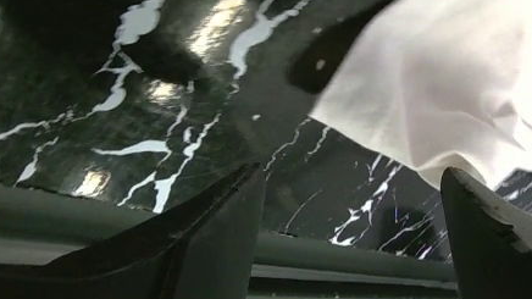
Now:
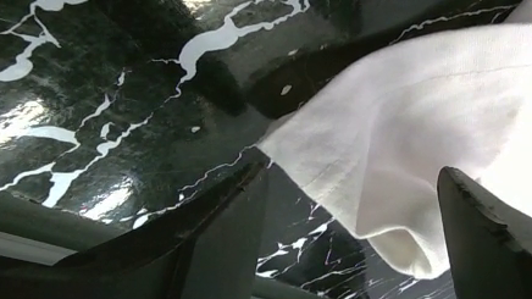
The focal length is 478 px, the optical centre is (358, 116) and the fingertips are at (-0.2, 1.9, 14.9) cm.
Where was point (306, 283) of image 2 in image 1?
[384, 245]
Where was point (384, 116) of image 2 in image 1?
[407, 64]
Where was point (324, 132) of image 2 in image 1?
[361, 87]
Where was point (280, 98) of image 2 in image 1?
[317, 73]
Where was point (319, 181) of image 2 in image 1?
[369, 129]
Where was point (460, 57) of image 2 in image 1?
out of view
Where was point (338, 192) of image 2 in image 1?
[388, 134]
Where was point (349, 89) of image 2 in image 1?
[371, 46]
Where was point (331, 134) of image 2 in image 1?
[367, 87]
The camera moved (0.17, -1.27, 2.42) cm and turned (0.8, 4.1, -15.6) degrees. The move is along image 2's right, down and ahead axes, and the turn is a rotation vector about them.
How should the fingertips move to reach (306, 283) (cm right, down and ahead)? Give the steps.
Same point in image 1: (384, 245)
Lens distortion: small
Corrected for the turn = (384, 245) rotated by (-0.8, -4.1, 15.6) degrees = (313, 250)
Disparity in y = 250 - 283 = -33 px
Pixels from centre = 250 - 116 = 134 px
Depth = (focal length × move down - pixels from centre × move ahead) / disparity = (478 × (-1.27) - 134 × 2.42) / (-33) = (-607.06 - 324.28) / (-33) = -931.34 / (-33) = 28.2 cm
Right of the camera = (x - centre x) × depth / focal length = (306 - 358) × 28.2 / 478 = -3.1 cm
Down from the camera = (y - centre y) × depth / focal length = (283 - 116) × 28.2 / 478 = 9.9 cm
From the fingertips = (right, down, depth) - fingertips = (-3.1, 9.9, 28.2) - (-0.2, 1.9, 14.9) = (-2.9, 8.0, 13.3) cm
Would the fingertips close on that exact spot? no
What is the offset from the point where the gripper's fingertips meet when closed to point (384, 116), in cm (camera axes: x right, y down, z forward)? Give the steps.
Same point in image 1: (407, 64)
Lens distortion: small
Corrected for the turn = (407, 64) rotated by (-0.8, -4.1, 15.6) degrees = (384, 81)
Disparity in y = 81 - 116 = -35 px
Pixels from centre = 81 - 116 = -35 px
Depth = (focal length × move down - pixels from centre × move ahead) / disparity = (478 × (-1.27) - (-35) × 2.42) / (-35) = (-607.06 - (-84.7)) / (-35) = -522.36 / (-35) = 14.9 cm
Right of the camera = (x - centre x) × depth / focal length = (384 - 358) × 14.9 / 478 = 0.8 cm
Down from the camera = (y - centre y) × depth / focal length = (116 - 116) × 14.9 / 478 = 0.0 cm
From the fingertips = (right, down, depth) - fingertips = (0.8, 0.0, 14.9) - (-0.2, 1.9, 14.9) = (1.0, -1.9, 0.0) cm
Would the fingertips close on that exact spot? maybe
